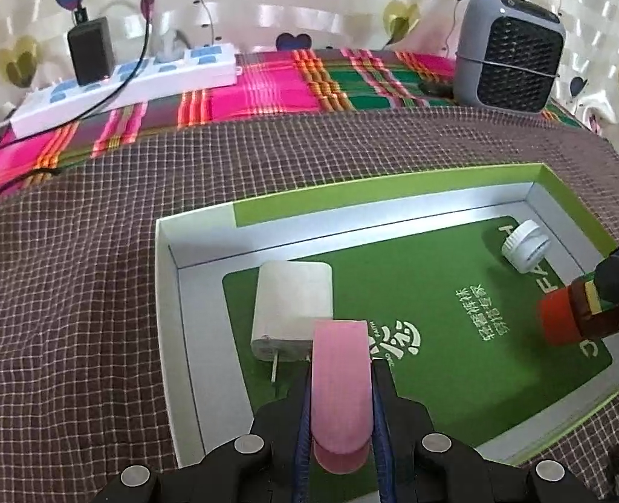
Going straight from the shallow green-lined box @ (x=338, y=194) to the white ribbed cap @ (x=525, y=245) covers 10cm.
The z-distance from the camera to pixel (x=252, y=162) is 25cm.
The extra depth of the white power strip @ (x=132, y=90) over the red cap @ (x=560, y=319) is 18cm.
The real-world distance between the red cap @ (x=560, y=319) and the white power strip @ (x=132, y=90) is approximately 39cm.
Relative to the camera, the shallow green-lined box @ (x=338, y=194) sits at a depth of 18cm.
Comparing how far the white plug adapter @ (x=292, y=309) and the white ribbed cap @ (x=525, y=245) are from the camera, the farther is the white ribbed cap.
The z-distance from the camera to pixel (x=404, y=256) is 19cm.
